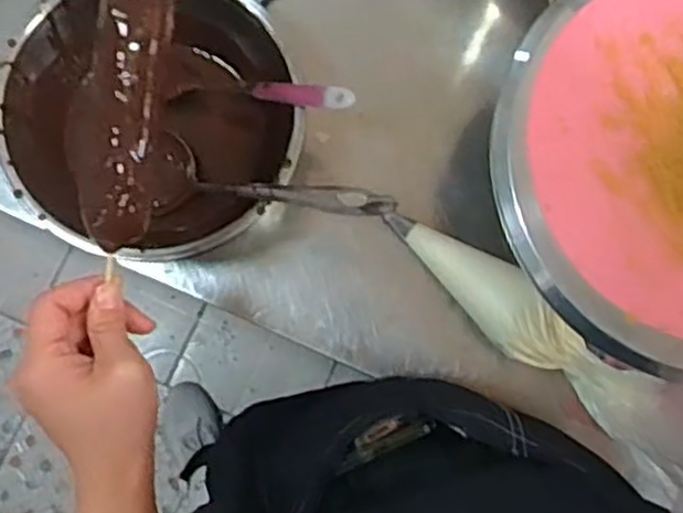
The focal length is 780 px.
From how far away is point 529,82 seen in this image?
50.6 cm

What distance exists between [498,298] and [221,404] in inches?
34.01

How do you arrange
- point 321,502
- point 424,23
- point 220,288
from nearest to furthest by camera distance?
1. point 321,502
2. point 220,288
3. point 424,23

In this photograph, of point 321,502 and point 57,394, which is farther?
point 321,502

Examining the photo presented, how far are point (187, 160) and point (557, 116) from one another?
0.930 ft

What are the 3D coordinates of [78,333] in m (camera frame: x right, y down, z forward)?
(-0.146, 0.043, 0.442)

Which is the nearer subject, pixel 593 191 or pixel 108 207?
pixel 108 207

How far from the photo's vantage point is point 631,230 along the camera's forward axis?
1.628 feet

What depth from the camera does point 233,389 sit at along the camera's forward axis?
134.4cm

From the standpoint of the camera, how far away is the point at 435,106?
28.76 inches

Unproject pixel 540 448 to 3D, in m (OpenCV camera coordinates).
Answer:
(0.125, 0.121, 0.487)

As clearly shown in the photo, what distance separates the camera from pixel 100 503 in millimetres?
423

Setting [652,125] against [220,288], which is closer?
[652,125]

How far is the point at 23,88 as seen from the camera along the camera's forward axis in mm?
557

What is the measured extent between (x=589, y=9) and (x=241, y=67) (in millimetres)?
260

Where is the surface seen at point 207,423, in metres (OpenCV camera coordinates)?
(-0.218, 0.272, 1.293)

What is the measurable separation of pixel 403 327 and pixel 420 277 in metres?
0.041

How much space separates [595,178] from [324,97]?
7.34 inches

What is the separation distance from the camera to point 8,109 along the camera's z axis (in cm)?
54.7

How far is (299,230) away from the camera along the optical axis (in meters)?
0.612

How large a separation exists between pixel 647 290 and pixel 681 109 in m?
0.121

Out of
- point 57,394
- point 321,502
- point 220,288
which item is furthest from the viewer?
point 220,288

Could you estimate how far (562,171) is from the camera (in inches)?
19.55
